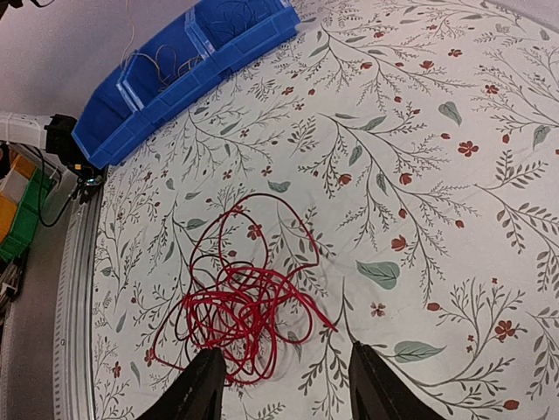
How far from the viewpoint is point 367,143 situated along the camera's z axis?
260 millimetres

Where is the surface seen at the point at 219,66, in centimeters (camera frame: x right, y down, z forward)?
(-9.9, -22.9, 43.9)

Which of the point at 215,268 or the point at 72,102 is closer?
the point at 215,268

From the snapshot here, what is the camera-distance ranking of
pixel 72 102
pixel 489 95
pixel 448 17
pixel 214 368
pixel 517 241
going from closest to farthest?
pixel 214 368 → pixel 517 241 → pixel 489 95 → pixel 448 17 → pixel 72 102

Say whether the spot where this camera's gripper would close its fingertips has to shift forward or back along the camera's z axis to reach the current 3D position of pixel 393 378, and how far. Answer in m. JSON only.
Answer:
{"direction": "back", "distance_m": 0.025}

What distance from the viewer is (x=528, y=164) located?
0.567ft

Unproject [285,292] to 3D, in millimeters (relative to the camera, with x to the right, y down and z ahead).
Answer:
(3, 65, 225)

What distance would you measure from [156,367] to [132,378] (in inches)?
1.71

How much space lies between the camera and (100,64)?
0.612 meters

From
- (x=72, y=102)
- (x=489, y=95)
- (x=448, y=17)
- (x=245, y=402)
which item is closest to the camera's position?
(x=245, y=402)

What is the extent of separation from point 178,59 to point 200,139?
1.089 ft

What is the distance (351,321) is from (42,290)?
24.49 inches

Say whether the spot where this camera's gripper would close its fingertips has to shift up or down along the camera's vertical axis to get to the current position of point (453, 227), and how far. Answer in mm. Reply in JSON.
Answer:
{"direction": "up", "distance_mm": 38}

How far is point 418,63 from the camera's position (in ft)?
0.918

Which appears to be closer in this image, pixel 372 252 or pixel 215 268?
pixel 372 252

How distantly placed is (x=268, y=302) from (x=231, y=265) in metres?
0.059

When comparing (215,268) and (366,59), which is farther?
(366,59)

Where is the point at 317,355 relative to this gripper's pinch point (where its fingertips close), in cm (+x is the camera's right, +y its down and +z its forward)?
(2.4, 4.9, 9.5)

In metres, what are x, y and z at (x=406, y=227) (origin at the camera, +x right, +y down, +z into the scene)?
(0.092, 0.014, 0.204)

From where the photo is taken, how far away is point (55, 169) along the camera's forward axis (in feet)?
2.442

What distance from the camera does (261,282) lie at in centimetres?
23.9

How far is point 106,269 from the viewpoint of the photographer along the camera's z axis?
0.370 meters

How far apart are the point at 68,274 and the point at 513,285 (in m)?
0.595

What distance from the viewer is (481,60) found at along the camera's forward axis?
23.9 centimetres

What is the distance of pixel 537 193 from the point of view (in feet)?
0.526

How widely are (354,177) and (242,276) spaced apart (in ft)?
0.421

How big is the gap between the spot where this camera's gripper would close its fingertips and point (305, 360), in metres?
0.112
